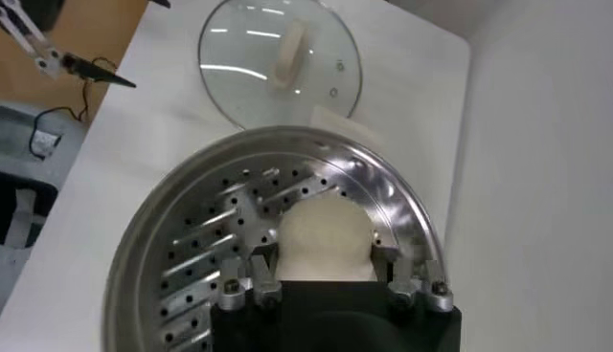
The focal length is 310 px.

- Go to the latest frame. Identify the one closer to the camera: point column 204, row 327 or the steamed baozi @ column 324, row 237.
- The steamed baozi @ column 324, row 237
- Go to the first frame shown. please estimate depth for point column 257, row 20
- 53.6 cm
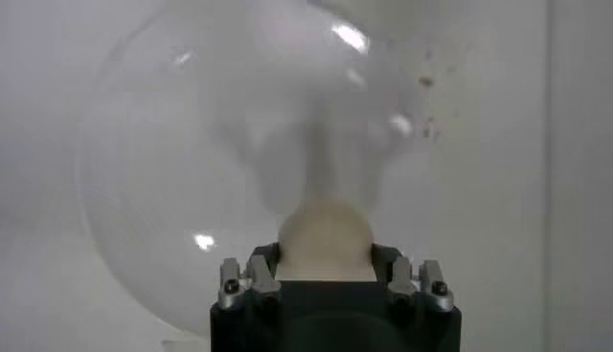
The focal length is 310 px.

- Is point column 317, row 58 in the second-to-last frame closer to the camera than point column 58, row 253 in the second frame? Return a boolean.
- False
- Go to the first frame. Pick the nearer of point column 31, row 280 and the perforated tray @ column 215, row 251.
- The perforated tray @ column 215, row 251
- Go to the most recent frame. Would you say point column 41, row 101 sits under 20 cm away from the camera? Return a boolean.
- False
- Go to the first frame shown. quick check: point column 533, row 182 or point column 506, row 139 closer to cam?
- Point column 533, row 182
